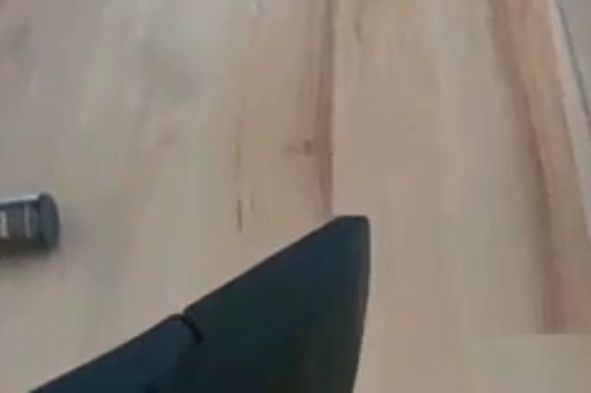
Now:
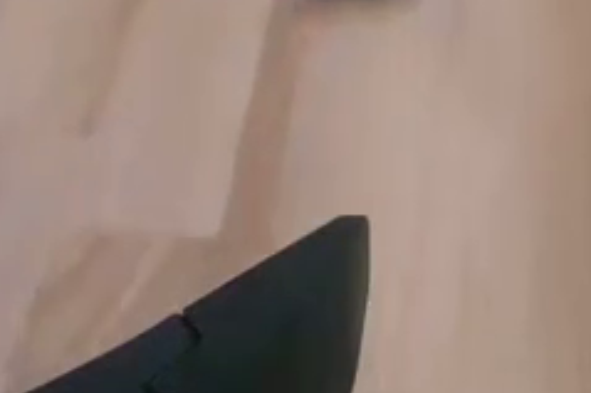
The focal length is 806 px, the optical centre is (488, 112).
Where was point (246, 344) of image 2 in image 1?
on the gripper
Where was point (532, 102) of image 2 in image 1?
out of view
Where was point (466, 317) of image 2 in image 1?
out of view
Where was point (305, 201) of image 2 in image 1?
out of view
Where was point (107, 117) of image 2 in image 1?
out of view
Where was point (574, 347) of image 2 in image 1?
out of view
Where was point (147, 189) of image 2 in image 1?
out of view
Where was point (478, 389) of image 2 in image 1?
out of view
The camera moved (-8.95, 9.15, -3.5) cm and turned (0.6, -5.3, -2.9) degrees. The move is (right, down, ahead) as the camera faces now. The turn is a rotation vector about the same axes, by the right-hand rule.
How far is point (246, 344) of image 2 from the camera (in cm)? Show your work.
Match in image 1: it moves with the camera, so can't triangulate
Estimated depth ≈ 6.9 cm
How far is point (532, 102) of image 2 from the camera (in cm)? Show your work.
Match in image 1: out of view, so can't triangulate
Estimated depth ≈ 28.0 cm
